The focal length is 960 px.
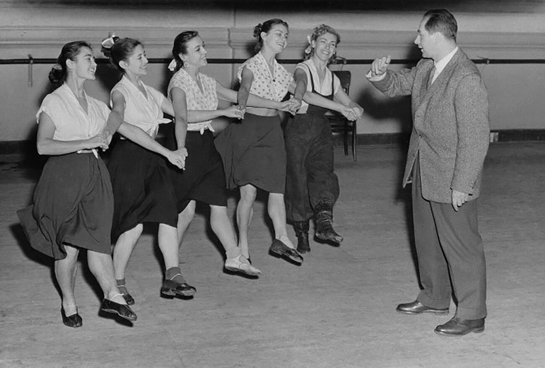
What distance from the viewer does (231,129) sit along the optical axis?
6.27 metres

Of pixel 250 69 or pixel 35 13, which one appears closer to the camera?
pixel 250 69

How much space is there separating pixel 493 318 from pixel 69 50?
275 centimetres

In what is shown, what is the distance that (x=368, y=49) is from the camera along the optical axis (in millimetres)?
10672

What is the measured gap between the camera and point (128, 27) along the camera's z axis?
988 cm

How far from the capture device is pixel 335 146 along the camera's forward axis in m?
10.7

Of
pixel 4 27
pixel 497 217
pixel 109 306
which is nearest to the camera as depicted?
pixel 109 306

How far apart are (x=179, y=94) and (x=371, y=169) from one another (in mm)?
4255

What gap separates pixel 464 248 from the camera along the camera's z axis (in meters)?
5.07

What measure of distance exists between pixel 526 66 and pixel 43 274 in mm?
7142

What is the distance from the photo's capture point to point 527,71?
11359mm

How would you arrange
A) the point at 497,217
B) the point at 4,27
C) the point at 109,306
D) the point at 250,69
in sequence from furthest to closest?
the point at 4,27
the point at 497,217
the point at 250,69
the point at 109,306

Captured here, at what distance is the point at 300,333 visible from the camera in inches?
202

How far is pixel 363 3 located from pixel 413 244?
4.38 m

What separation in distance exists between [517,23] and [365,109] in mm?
2107

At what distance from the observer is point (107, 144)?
5.01 meters

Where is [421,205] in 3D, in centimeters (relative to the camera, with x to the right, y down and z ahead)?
(81, 12, 526)

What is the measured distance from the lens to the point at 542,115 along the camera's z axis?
38.1ft

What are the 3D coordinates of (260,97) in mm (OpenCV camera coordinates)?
(-74, -553, 6133)

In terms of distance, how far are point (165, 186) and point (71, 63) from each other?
90 centimetres

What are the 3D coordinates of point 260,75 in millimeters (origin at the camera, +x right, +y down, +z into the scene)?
(-78, -709, 6258)

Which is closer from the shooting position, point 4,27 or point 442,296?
point 442,296

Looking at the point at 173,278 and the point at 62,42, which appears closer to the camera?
the point at 173,278
